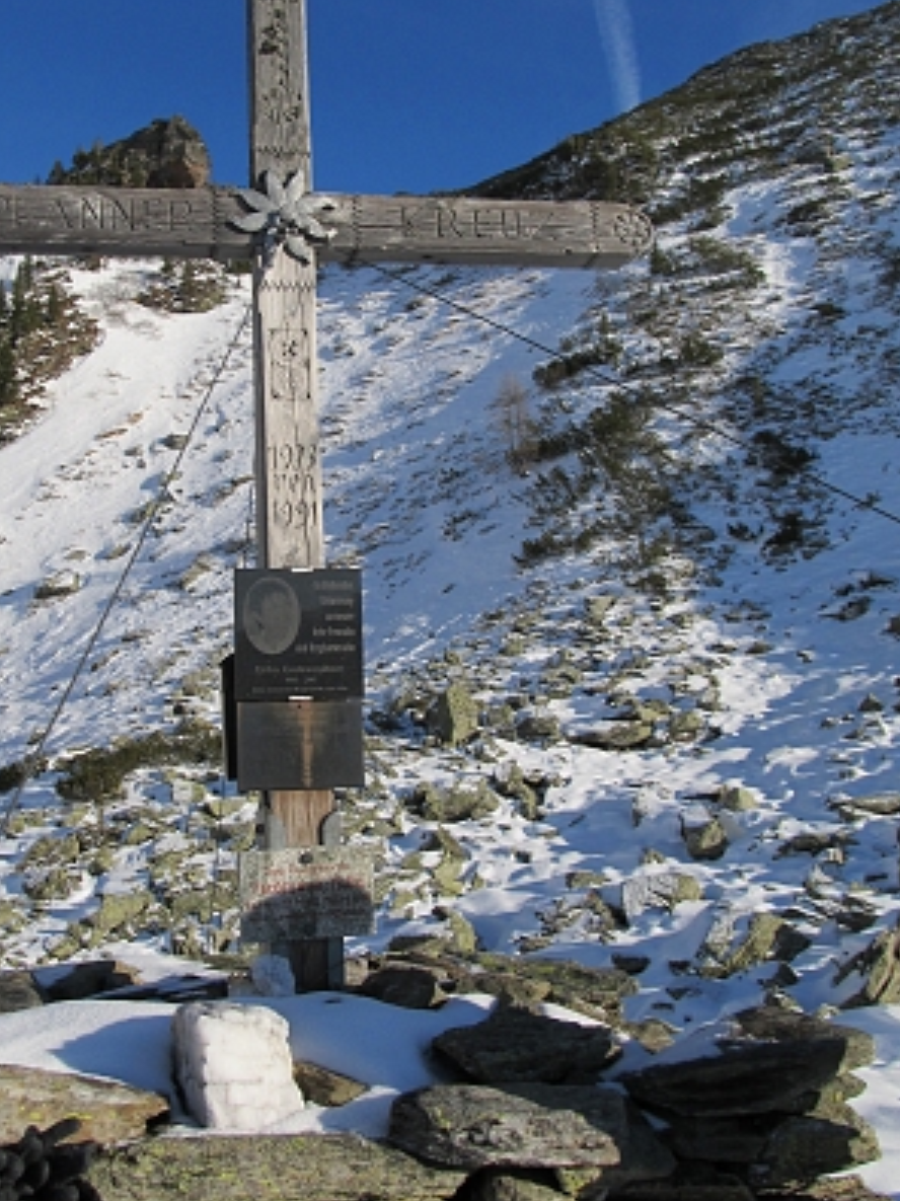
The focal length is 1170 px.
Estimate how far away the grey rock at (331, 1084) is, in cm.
395.2
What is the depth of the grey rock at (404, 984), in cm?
531.6
